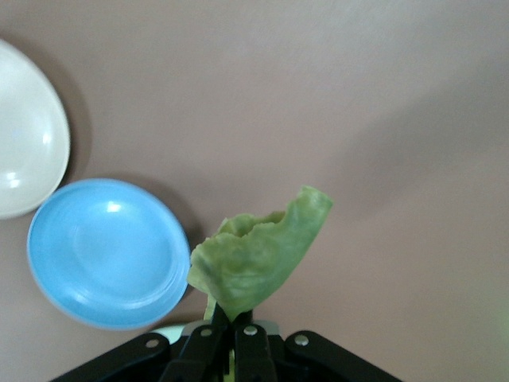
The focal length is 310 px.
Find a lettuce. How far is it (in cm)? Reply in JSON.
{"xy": [258, 259], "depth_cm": 13.6}
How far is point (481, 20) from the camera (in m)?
0.315
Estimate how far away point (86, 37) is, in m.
0.329
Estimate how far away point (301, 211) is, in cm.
14.4
